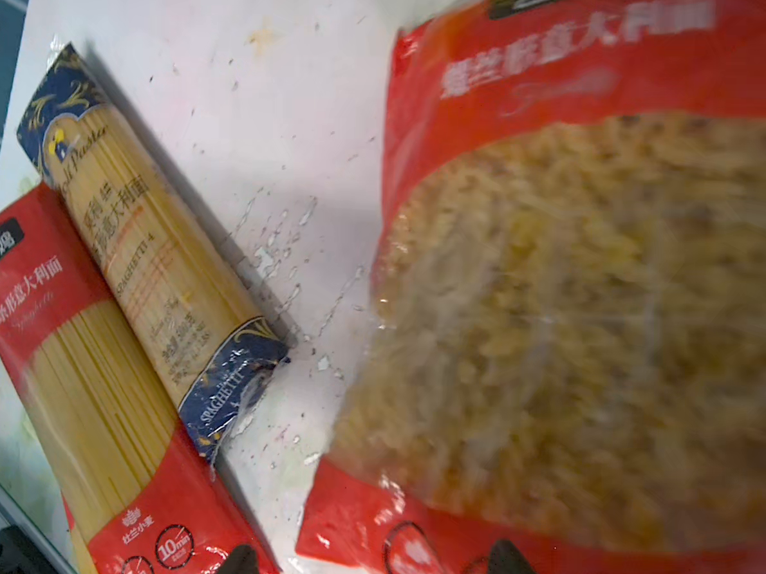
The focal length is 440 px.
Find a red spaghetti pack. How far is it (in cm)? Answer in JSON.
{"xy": [159, 522], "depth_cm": 23.9}
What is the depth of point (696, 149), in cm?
11.2
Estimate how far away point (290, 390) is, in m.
0.241
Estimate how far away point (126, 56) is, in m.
0.317
